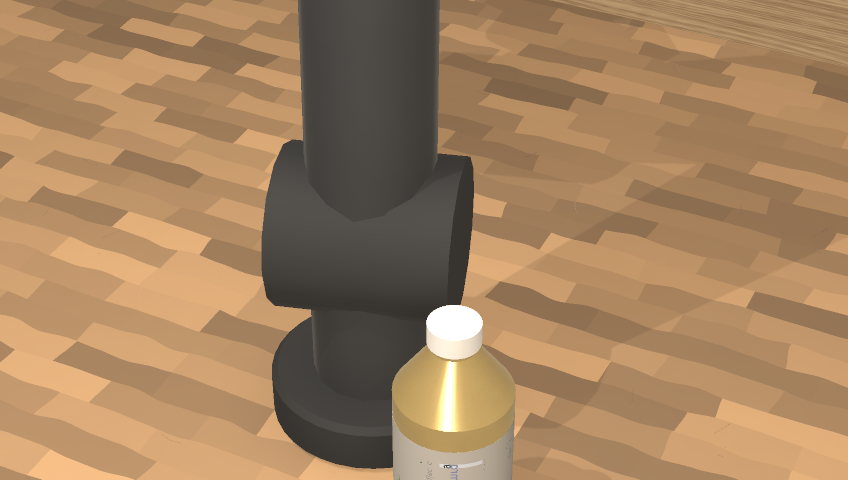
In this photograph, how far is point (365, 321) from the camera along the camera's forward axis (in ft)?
3.029

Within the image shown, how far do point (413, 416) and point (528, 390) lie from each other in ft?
0.641

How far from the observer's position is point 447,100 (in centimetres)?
131.4

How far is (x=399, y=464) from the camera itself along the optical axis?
871 millimetres

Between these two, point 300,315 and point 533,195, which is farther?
point 533,195

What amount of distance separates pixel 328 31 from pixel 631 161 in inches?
18.44

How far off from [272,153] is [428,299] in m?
0.392

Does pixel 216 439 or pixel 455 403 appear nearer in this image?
pixel 455 403

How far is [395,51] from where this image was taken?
829mm

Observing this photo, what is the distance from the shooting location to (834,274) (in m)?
1.119

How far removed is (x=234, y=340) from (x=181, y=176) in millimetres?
209

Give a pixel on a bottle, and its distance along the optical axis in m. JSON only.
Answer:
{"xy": [453, 405], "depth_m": 0.832}

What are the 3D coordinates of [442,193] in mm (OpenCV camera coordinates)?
(10, -26, 883)

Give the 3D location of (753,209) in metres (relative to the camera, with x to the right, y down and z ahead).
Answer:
(0.250, -0.023, 1.185)

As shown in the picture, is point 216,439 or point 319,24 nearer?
point 319,24

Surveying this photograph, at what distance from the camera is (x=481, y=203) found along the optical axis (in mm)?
1192

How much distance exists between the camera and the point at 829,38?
2.839 metres

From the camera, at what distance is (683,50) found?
138.2cm
